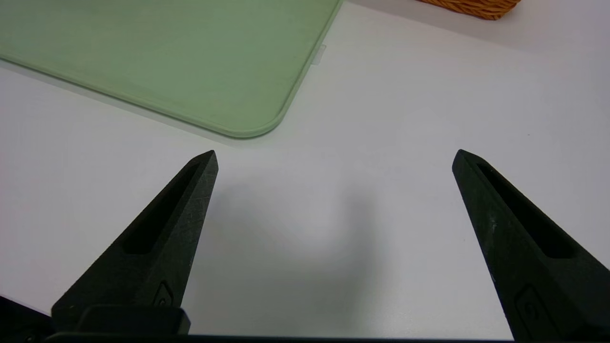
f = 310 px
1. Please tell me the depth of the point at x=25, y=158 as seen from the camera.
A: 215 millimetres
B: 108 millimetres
A
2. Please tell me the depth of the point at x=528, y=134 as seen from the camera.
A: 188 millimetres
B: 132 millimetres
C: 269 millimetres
C
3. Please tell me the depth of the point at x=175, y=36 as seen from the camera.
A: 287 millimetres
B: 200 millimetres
A
